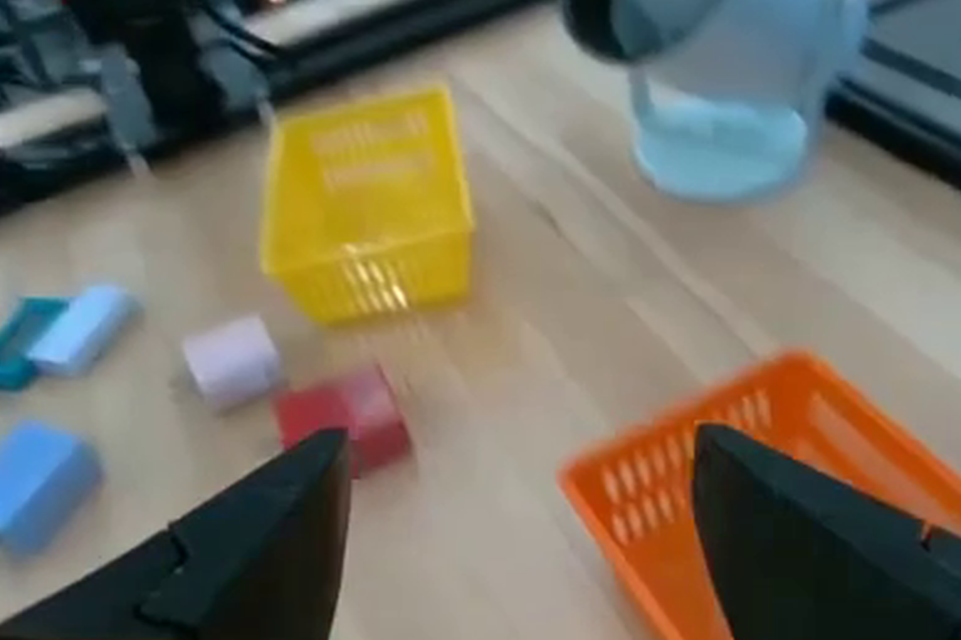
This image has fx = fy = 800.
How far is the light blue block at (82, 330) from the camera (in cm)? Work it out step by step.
Physical span ≈ 6.3 cm
Opposite edges: (47, 371), (119, 290)
Span in pixels = √((119 - 47)² + (371 - 290)²) = 108 px
Distance = focal length · physical span / span in pixels = 800 · 6.3 / 108 = 46.7 cm
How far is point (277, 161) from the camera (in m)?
0.488
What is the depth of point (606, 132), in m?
0.538
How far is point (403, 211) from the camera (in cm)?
51.9
